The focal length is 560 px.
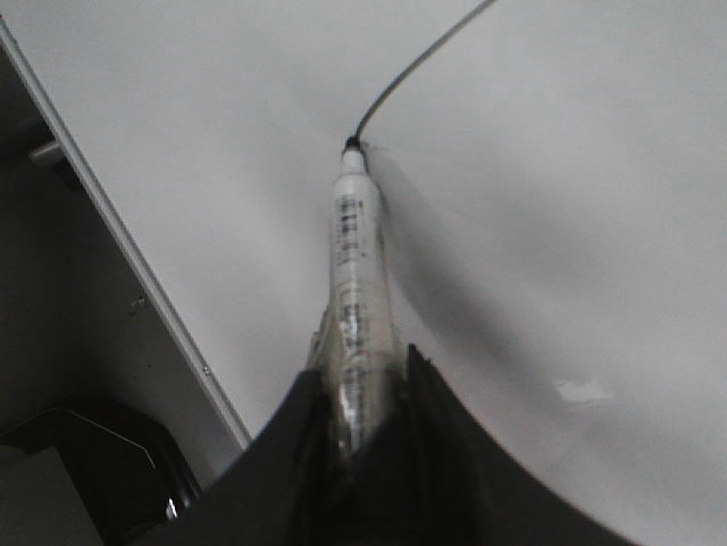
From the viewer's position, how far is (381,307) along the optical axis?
0.435 ft

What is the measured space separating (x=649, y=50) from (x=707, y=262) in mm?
55

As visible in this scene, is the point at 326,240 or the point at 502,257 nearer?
the point at 502,257

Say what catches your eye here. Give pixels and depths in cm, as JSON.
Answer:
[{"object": "marker", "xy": [353, 296], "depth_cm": 13.2}]

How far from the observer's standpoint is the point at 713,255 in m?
0.14

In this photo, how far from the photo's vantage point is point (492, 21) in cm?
16.3

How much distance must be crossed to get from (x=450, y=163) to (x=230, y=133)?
4.10 inches

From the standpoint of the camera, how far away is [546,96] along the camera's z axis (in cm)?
15.7

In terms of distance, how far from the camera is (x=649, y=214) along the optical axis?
5.76 inches

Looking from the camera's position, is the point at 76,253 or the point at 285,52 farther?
the point at 76,253

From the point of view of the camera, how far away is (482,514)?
0.07 m

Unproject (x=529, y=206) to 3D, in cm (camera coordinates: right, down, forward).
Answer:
(5.0, -1.6, 16.5)

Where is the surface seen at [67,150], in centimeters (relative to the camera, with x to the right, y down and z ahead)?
(-16.8, -6.3, 32.5)

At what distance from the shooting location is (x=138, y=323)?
0.98 meters

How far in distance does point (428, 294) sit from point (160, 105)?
156 millimetres

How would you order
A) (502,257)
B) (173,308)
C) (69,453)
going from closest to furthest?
(502,257) → (173,308) → (69,453)

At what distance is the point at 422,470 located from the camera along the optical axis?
80mm

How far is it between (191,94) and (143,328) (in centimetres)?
81.2
